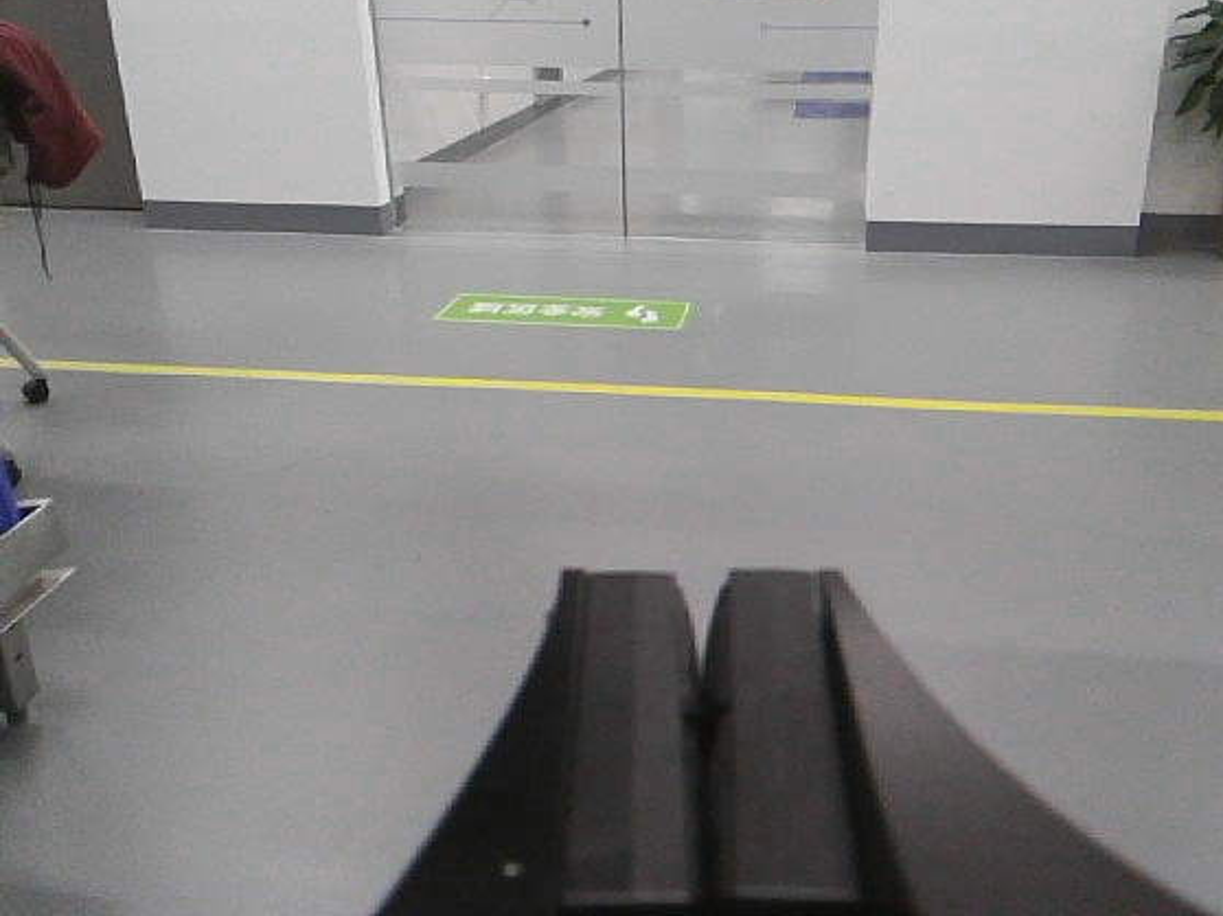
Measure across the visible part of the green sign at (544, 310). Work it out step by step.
Physical size ≈ 77.0 cm
Edges: (441, 307), (691, 316)
Size in the image = √((691 − 441)² + (316 − 307)²) = 250 px
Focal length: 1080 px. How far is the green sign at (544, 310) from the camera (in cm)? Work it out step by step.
Distance from the camera = focal length × physical size / size in the image = 1080 × 77.0 / 250 = 332.6 cm
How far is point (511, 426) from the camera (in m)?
2.463
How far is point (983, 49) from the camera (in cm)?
369.0
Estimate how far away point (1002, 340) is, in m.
3.010
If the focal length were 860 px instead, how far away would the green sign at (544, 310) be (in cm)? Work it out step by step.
Distance from the camera = focal length × physical size / size in the image = 860 × 77.0 / 250 = 264.9 cm
